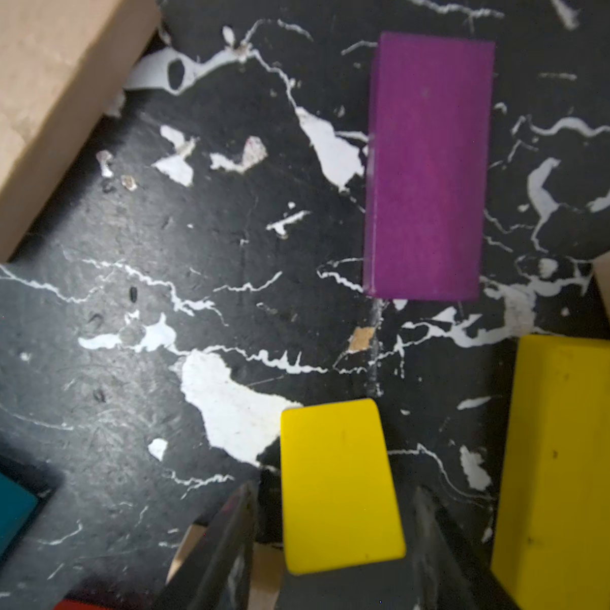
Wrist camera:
In three-dimensional space, how far apart are the yellow block located at (339, 460) and the table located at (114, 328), in m? Leave out the unit.
0.070
The yellow block — how wide is it in reality, in m? Leave out the unit.
0.027
Compute the depth of the yellow block in camera coordinates. (in m) Leave out the unit.
0.087
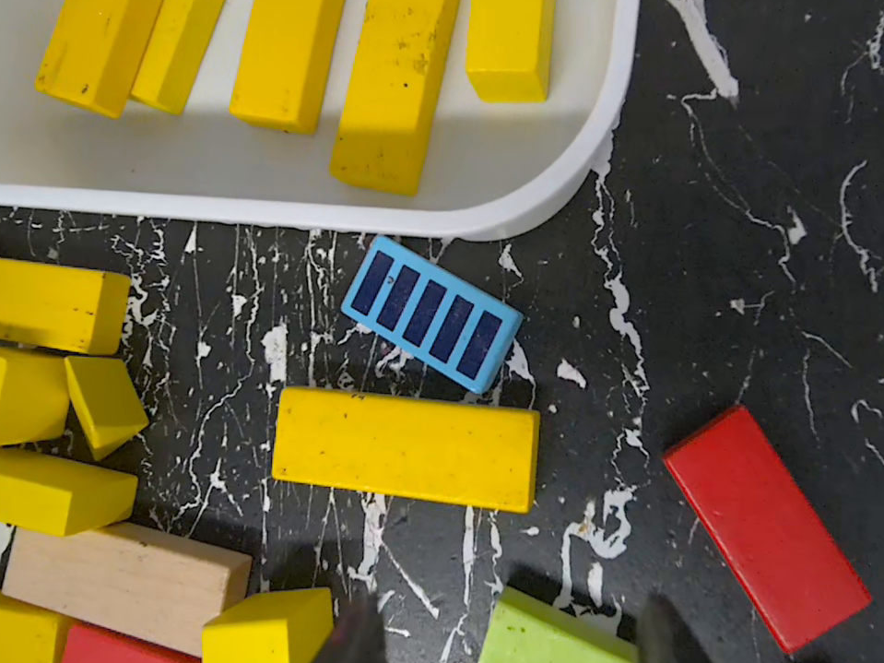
The red block — how wide is it in reality, in m? Leave out the unit.
0.029
Compute the depth of the red block in camera coordinates. (in m) Leave out the unit.
0.183
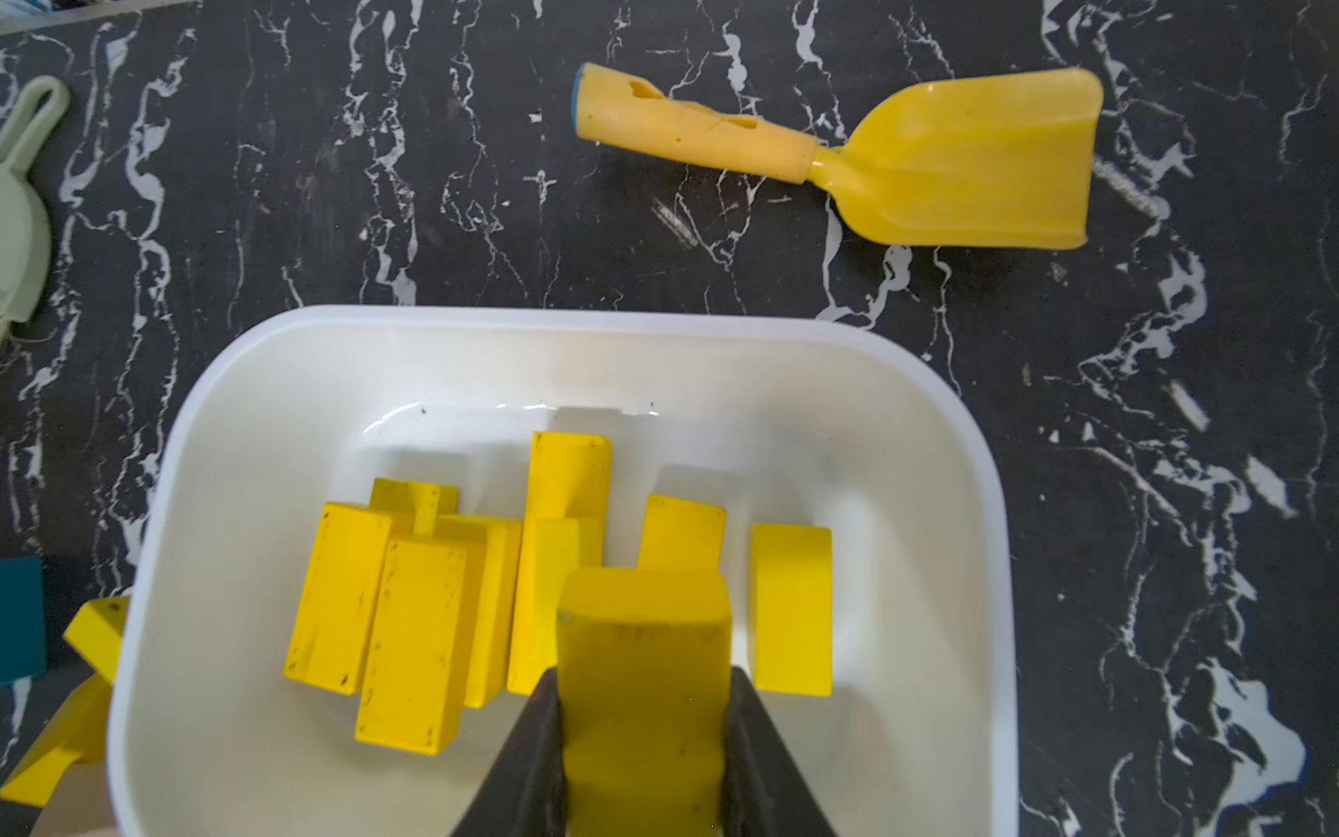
The yellow blocks — how wide is it in reality, in m? Leave out the unit.
0.032
Compute the depth of the yellow blocks in camera coordinates. (in m) Leave out the unit.
0.152
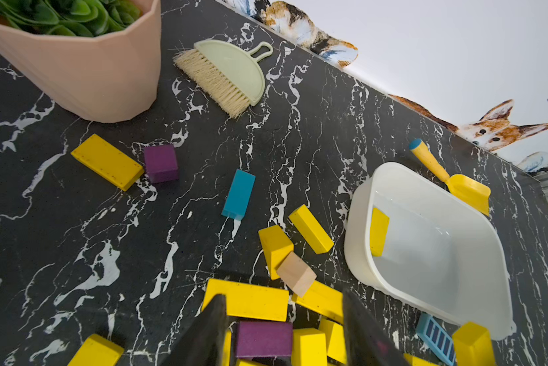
Compute the depth of the purple block in camera coordinates. (in m) Leave out the unit.
0.227
